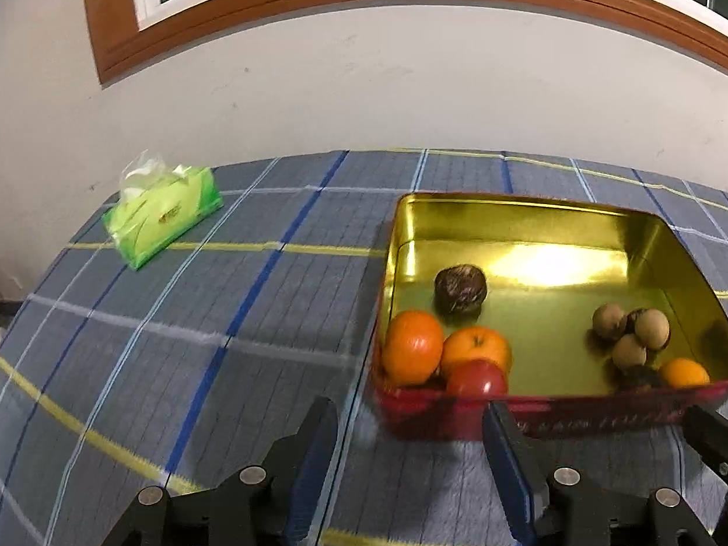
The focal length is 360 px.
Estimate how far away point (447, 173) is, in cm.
40.3
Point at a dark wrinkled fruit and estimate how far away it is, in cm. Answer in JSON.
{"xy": [459, 285], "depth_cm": 24.2}
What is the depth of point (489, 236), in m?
0.299
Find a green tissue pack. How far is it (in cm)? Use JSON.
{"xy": [161, 203], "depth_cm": 30.6}
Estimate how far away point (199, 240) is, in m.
0.336
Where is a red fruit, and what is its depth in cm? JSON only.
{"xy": [472, 377], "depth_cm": 16.5}
